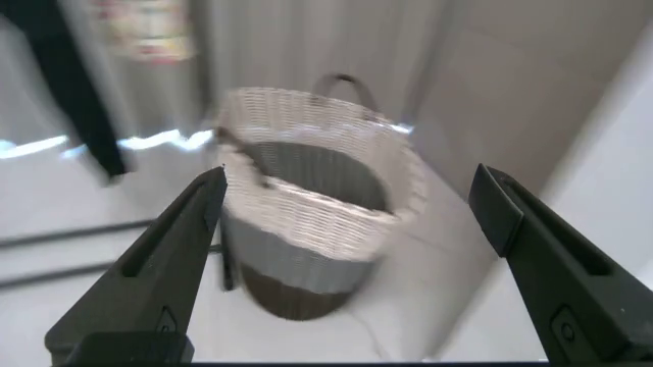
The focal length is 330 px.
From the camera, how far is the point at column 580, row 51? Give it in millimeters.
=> Around 917 mm.
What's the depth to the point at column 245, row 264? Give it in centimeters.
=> Around 75.5 cm.
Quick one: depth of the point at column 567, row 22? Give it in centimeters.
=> Around 94.4 cm.
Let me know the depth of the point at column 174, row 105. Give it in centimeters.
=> Around 127.5 cm.
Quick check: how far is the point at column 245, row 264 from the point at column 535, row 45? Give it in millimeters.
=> Around 1096 mm.
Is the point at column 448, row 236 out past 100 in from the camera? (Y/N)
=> N.
